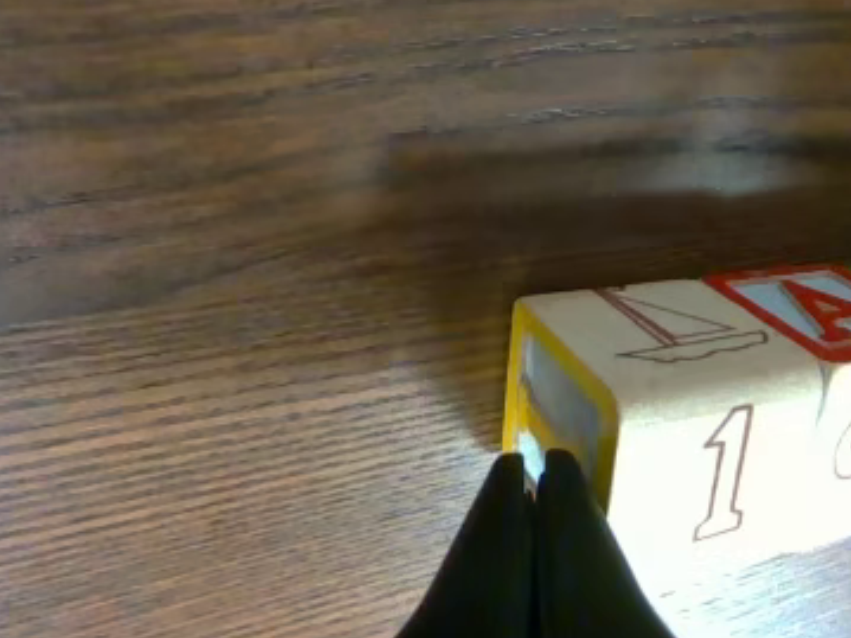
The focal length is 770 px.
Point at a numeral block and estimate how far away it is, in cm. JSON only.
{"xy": [660, 383], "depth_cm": 9.0}
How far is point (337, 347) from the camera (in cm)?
10.3
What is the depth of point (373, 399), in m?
0.11
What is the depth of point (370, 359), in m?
0.11
